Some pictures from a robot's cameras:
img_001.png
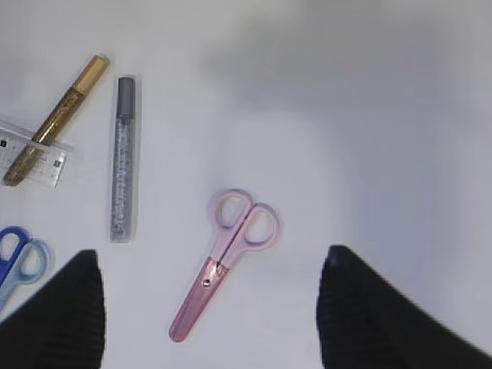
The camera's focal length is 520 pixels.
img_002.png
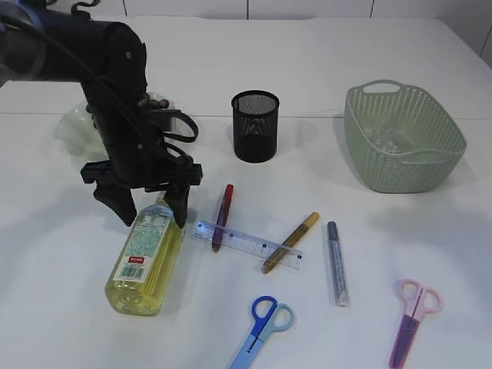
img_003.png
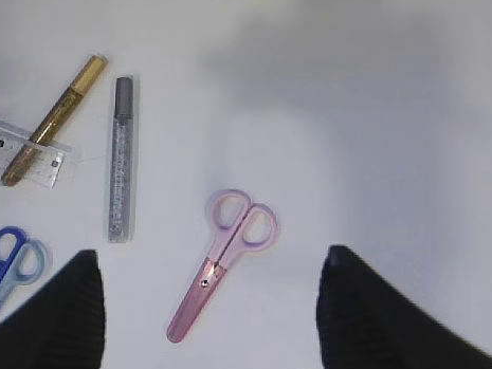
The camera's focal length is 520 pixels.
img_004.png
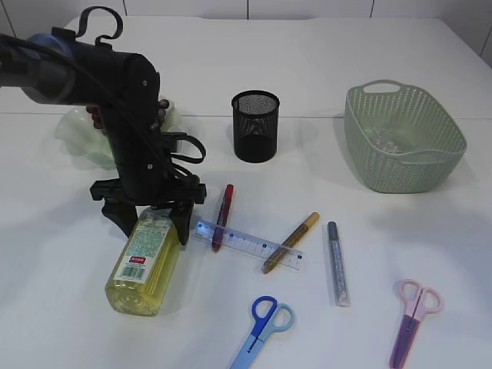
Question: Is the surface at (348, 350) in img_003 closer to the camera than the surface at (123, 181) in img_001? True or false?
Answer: true

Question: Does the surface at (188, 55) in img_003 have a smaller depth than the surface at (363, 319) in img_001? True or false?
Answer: false

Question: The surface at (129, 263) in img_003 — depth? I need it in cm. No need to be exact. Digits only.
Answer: 41

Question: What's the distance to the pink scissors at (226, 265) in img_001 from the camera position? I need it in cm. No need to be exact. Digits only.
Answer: 39

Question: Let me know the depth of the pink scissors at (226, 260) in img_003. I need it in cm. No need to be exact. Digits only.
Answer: 39

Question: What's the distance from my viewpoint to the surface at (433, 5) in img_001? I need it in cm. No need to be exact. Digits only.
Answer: 38

